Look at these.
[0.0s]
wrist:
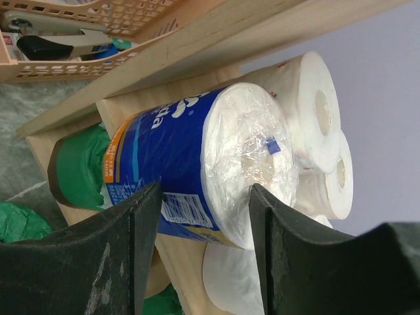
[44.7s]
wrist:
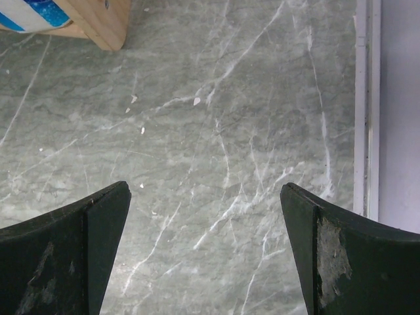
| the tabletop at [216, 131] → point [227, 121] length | 1.8cm |
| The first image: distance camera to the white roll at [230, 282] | 23.7cm |
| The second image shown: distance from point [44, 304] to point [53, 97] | 31.0cm |
